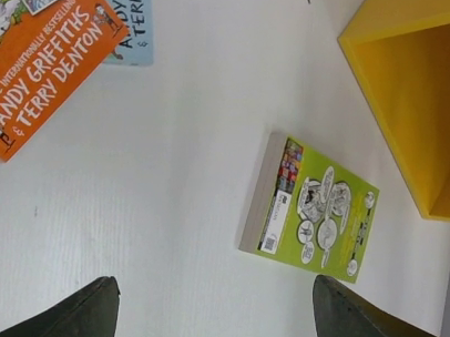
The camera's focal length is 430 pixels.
1. Seen from the wrist camera, if a straight sideways move brings the gripper against the green book, which side of the green book, left or right, gets touched?
1) right 2) left
2
2. Pushing the green book from its left side in the image, would it travel toward the edge or the middle of the photo?
1) the middle 2) the edge
2
